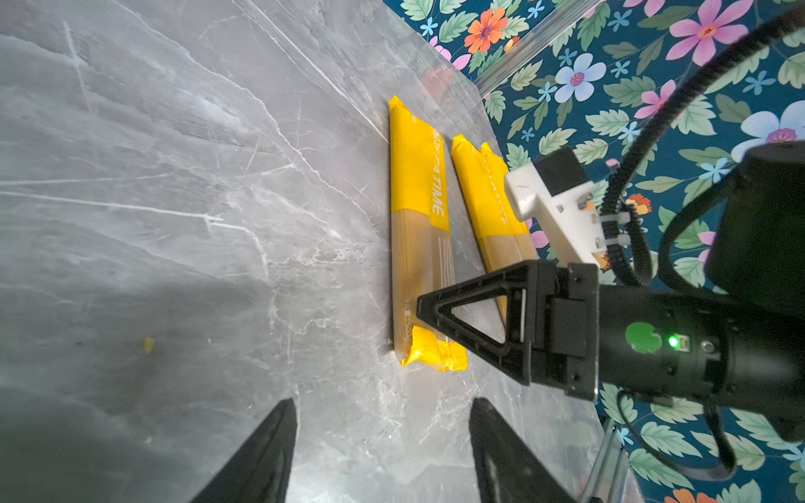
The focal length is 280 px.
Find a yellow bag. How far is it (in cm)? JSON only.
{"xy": [423, 273], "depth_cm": 24.8}
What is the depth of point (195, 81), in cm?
18.6
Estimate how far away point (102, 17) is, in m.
0.161
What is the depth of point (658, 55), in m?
0.488
